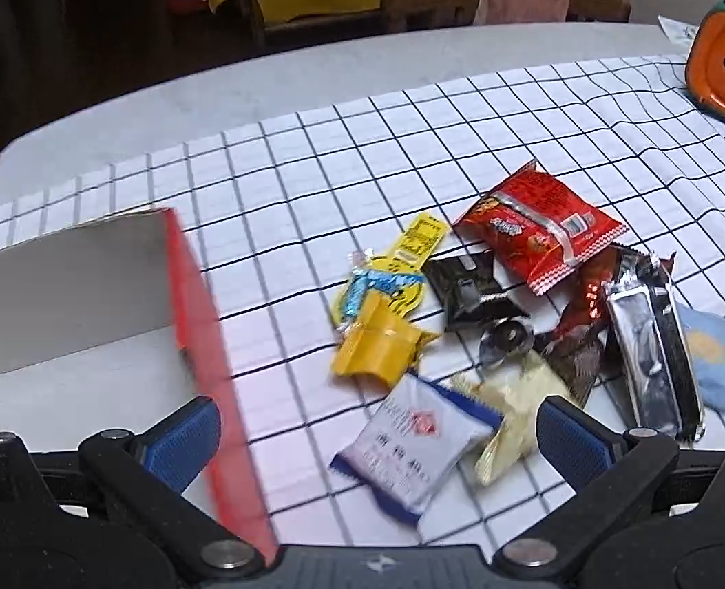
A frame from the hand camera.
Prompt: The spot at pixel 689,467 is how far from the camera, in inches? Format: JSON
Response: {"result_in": 2.9}

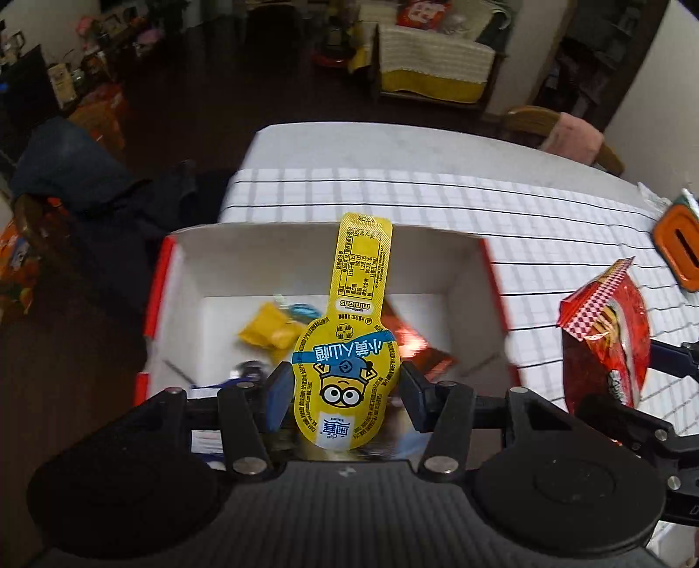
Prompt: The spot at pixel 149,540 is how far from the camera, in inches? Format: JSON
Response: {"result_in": 1.3}

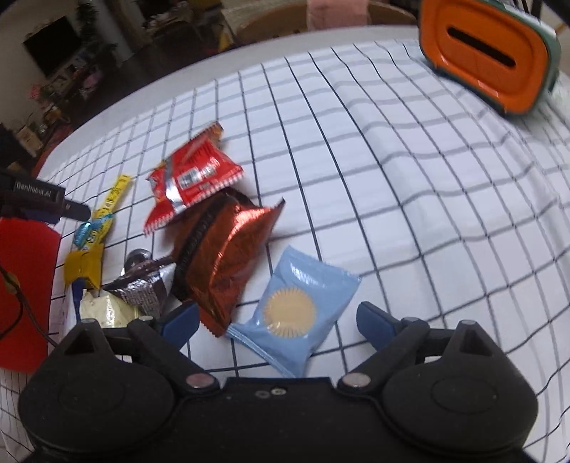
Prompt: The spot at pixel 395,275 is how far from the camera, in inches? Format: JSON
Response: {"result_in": 7.0}

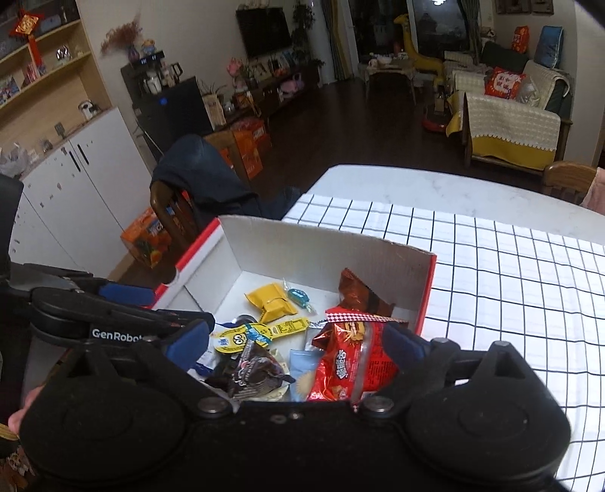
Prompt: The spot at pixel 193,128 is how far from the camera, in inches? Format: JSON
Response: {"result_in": 74.1}

